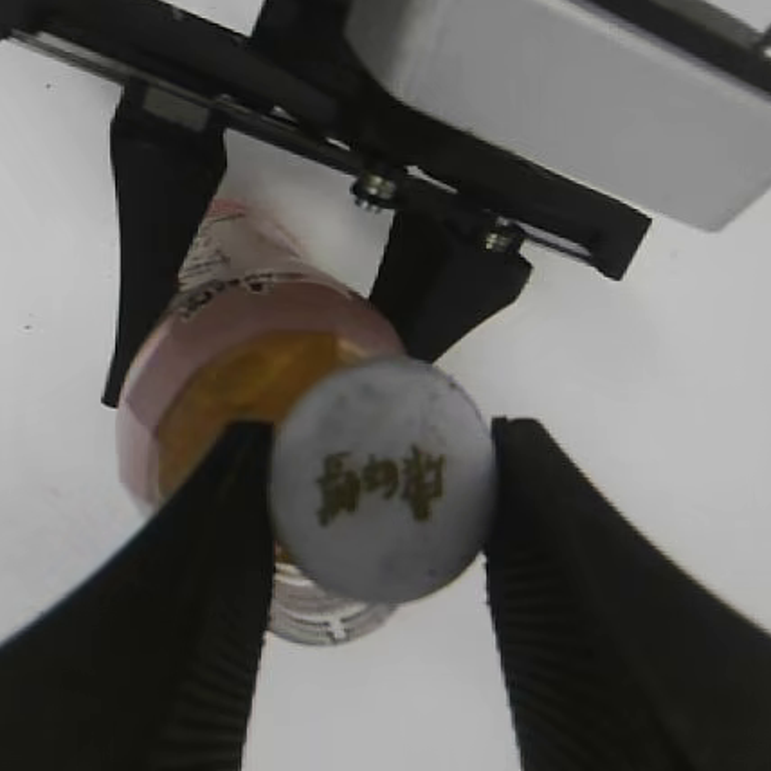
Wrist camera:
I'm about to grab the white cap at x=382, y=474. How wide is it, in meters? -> 0.027m
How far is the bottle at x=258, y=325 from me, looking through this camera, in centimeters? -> 15.8cm
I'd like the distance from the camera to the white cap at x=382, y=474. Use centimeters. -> 10.1cm
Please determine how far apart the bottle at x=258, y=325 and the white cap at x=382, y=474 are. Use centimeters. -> 6.3cm
